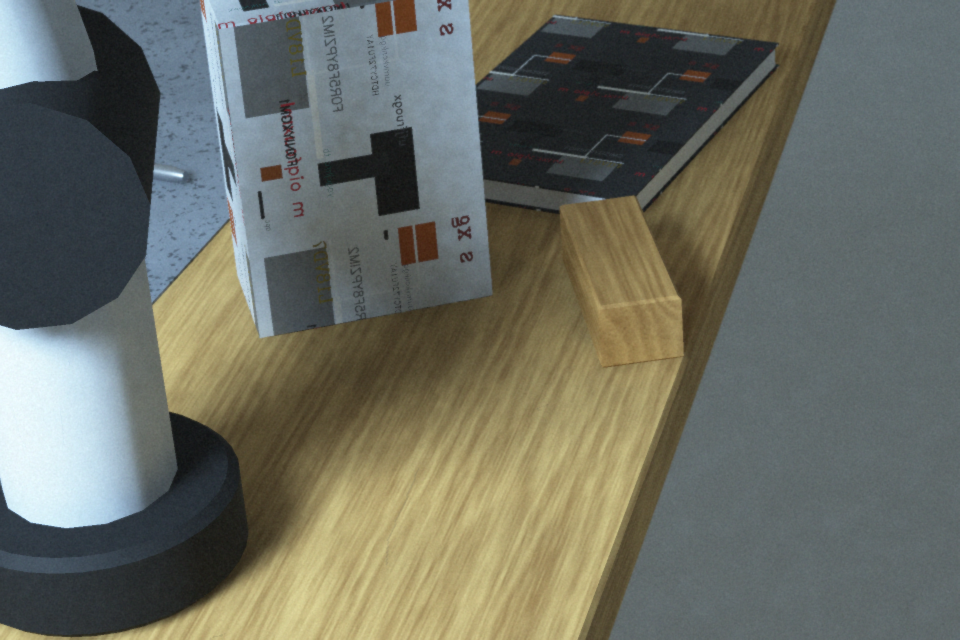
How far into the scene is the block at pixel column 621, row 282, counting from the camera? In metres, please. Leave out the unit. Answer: 1.10
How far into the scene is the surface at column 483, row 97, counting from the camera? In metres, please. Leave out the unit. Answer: 1.31
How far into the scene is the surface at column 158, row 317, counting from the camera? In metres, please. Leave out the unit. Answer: 1.16
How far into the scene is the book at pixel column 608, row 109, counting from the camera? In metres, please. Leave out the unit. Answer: 1.28
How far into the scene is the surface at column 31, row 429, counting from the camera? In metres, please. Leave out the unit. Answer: 0.94
